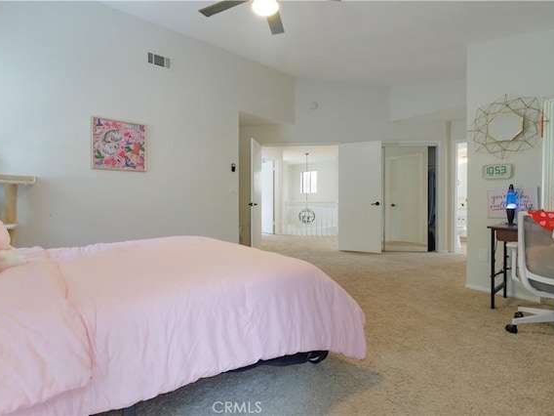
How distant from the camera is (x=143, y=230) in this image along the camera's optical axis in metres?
3.34

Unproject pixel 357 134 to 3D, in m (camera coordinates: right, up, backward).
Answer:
(1.36, 1.25, -5.39)

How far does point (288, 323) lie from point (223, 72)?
11.7 feet

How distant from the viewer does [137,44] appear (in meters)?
3.25

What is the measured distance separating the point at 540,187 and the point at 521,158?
319 mm

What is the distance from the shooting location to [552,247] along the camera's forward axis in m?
2.03

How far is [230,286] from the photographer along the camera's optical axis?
1245 millimetres

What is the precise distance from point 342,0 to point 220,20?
4.10 ft

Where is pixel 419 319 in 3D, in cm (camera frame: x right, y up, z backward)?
(108, -85, -242)

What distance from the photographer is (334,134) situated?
5339mm

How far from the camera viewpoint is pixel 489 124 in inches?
126

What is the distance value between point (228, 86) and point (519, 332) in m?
3.86

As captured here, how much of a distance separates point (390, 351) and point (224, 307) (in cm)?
123

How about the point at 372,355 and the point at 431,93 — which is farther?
the point at 431,93

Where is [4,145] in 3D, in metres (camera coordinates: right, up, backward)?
(-2.30, 0.52, -2.59)

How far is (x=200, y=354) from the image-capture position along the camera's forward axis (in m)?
1.13

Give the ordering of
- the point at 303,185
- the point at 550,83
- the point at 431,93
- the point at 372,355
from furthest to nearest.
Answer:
the point at 303,185, the point at 431,93, the point at 550,83, the point at 372,355

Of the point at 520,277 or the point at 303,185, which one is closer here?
the point at 520,277

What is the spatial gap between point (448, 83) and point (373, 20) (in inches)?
88.5

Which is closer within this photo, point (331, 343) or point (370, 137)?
point (331, 343)

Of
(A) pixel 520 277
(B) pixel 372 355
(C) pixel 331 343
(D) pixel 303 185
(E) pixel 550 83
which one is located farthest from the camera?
(D) pixel 303 185

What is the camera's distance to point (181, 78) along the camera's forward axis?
363 cm

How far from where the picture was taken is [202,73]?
12.5 feet
